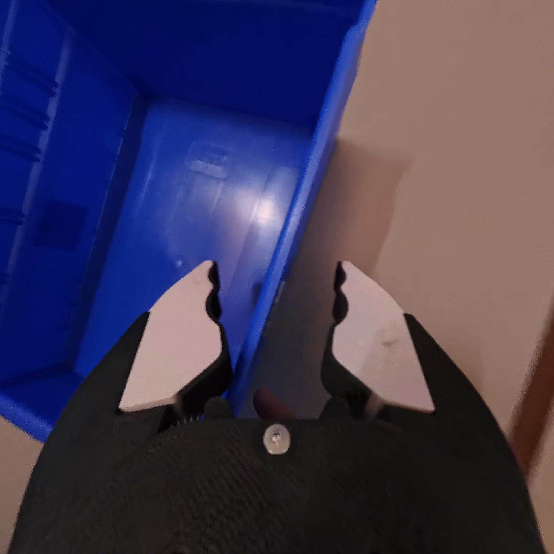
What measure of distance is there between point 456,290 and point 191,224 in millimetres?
205

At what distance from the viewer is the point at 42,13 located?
0.144 metres

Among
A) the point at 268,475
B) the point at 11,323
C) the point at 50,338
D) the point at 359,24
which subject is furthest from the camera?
the point at 50,338

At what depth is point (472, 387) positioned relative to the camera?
6.4 cm

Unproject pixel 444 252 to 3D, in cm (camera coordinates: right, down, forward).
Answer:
(11.3, -1.6, 15.8)

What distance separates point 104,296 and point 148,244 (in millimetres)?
67

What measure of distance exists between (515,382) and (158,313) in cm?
21.6

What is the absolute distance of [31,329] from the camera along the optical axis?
19.5 centimetres

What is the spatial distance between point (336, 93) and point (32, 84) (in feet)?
0.660

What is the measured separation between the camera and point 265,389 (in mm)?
185

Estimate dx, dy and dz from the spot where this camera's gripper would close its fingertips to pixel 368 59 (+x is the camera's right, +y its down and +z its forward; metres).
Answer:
(0.065, -0.147, 0.021)

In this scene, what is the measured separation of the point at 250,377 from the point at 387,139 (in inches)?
7.02

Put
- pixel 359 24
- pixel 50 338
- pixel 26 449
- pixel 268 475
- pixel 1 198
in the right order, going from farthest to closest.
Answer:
pixel 26 449 > pixel 50 338 > pixel 1 198 > pixel 359 24 > pixel 268 475

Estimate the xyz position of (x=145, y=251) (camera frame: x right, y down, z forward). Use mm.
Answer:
(-117, -23, 207)

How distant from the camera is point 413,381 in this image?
65 millimetres

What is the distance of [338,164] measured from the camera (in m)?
0.172

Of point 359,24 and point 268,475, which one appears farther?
point 359,24

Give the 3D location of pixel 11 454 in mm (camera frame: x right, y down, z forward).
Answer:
(-279, 186, 244)

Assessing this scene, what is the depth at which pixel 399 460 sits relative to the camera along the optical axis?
4.7cm

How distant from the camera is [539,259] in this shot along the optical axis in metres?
0.146

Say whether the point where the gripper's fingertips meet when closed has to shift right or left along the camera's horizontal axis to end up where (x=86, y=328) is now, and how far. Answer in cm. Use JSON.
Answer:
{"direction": "left", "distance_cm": 18.2}

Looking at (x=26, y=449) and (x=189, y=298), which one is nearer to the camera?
(x=189, y=298)

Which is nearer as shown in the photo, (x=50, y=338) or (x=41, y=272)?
(x=41, y=272)

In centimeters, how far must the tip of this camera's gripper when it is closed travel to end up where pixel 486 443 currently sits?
11.3

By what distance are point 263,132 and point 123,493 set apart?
8.19 inches

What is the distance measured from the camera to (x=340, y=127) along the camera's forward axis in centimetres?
17.0

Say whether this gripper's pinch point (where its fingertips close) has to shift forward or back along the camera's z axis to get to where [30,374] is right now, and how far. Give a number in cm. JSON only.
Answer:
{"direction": "forward", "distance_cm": 5.9}
